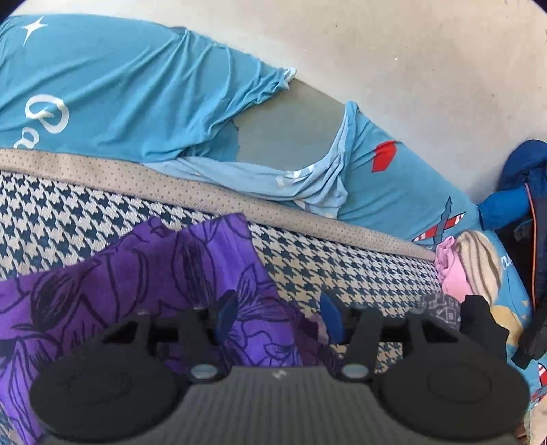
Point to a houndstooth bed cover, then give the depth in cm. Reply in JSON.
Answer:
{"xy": [342, 260], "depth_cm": 36.9}

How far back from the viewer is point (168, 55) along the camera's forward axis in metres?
0.202

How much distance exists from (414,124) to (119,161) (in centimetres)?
50.5

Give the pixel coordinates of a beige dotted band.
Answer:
(212, 192)

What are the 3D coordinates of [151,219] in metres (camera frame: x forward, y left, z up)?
(0.218, 0.119, 0.016)

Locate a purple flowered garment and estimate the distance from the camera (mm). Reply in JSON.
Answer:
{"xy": [113, 291], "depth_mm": 138}

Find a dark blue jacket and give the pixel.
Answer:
(523, 185)

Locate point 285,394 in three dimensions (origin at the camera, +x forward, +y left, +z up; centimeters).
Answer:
(5.2, -0.2, -3.8)

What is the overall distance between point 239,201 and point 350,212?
197mm

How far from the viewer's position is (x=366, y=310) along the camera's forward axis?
3.69 inches

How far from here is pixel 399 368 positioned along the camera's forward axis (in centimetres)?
5.7

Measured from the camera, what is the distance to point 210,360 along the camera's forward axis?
64mm

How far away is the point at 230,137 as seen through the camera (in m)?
0.282

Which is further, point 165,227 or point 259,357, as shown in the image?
point 165,227

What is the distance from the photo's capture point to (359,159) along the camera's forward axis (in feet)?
1.158

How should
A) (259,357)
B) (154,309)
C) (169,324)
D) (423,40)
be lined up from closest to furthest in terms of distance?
(169,324), (154,309), (259,357), (423,40)

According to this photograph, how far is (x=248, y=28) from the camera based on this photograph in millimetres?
256

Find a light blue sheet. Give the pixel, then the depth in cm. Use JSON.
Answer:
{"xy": [130, 96], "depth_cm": 21.1}

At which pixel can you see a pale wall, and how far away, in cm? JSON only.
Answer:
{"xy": [410, 51], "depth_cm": 30.1}

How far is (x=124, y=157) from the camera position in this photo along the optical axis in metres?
0.244

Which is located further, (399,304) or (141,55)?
(399,304)

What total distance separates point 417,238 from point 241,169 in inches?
16.82

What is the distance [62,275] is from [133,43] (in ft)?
0.787
